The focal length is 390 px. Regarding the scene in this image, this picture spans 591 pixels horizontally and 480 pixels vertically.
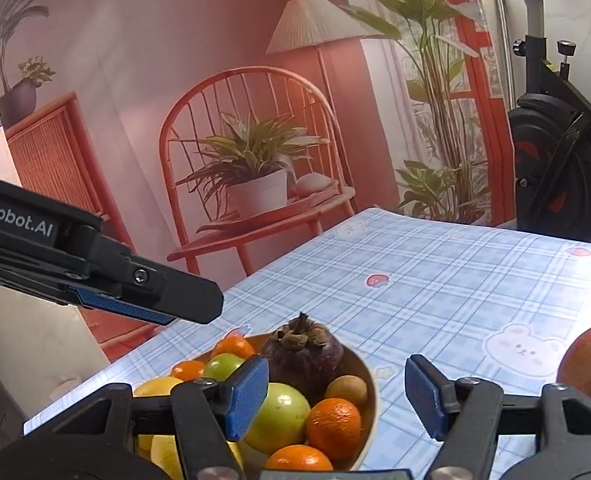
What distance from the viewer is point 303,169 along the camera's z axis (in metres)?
0.94

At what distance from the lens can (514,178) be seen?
3.521 feet

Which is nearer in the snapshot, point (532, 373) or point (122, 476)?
point (122, 476)

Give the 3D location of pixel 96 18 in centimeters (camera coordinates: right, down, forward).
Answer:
(-46.2, -50.7, 73.1)

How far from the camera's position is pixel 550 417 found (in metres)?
0.06

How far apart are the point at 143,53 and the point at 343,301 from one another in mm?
719

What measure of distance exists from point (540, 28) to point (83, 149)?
48.31 inches

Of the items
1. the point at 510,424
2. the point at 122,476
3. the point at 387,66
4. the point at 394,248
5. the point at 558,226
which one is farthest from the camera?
the point at 558,226

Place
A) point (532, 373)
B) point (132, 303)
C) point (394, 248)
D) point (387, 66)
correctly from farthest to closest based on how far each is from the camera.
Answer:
point (387, 66), point (394, 248), point (532, 373), point (132, 303)

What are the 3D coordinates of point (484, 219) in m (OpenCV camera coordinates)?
(0.551, -0.067, 1.085)

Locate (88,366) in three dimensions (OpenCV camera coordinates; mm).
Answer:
(-752, 438, 1246)

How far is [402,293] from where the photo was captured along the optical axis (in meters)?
0.39

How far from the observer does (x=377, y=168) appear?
979mm

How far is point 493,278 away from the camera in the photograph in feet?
1.18

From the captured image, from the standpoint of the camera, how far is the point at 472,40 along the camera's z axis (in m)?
0.93

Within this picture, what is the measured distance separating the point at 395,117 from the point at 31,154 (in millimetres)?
886

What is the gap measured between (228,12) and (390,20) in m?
0.40

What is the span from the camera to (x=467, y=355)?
27.7 cm

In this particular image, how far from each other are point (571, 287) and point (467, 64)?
2.810 feet

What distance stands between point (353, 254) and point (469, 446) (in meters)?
0.46

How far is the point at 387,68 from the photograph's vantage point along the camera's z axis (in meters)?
0.91

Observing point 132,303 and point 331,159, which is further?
point 331,159

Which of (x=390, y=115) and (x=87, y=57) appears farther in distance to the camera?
(x=390, y=115)
